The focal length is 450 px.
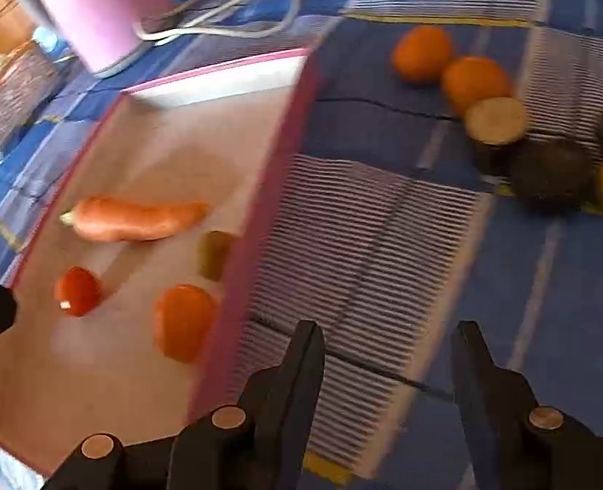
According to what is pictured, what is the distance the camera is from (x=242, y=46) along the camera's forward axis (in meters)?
0.402

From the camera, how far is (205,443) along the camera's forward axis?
0.075m

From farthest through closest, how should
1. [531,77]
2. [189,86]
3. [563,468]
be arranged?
[189,86] → [531,77] → [563,468]

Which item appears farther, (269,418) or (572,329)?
(572,329)

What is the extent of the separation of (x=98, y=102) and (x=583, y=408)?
53.6 cm

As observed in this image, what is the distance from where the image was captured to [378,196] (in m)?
0.235

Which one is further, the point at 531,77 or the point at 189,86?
the point at 189,86

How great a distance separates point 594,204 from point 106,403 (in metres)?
0.278

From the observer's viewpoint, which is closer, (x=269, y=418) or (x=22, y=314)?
(x=269, y=418)

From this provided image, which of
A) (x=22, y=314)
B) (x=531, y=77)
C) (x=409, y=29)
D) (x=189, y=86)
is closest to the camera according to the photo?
(x=531, y=77)

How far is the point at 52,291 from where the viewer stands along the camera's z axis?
0.294 m

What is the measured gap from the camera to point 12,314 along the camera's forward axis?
16.1cm

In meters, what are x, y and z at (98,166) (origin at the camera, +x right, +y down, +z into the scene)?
(-0.174, -0.062, 0.345)

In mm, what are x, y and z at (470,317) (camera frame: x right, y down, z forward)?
(71, 32, 179)

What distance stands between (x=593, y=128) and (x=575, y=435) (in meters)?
0.207

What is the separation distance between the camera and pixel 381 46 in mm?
315

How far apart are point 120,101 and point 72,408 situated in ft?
0.857

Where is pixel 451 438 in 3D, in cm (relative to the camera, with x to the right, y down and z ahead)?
(5.5, 7.6, 15.4)

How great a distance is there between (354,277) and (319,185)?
0.222 feet

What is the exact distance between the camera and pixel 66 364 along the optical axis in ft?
0.820

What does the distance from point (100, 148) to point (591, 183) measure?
0.358 m

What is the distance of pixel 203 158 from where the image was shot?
1.014 feet

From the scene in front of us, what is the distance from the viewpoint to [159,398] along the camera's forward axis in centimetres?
21.1
